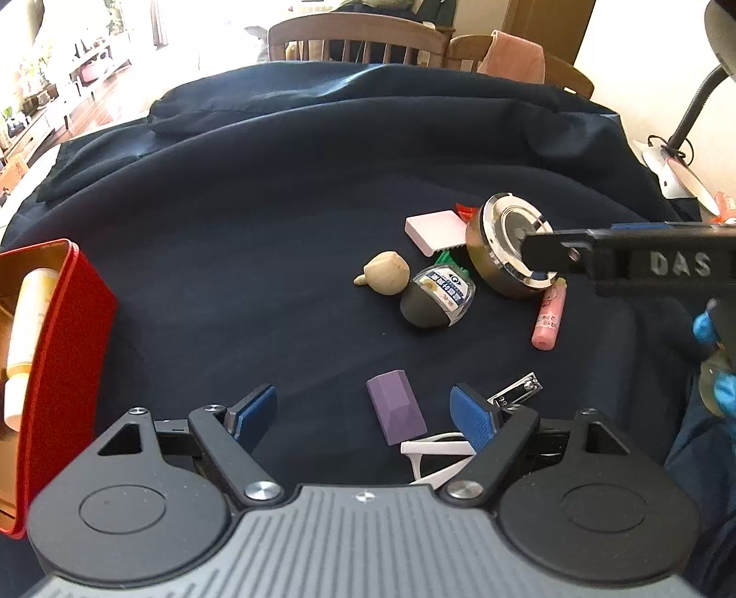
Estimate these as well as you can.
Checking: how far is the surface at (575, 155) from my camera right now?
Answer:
277 millimeters
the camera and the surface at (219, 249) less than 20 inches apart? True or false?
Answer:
True
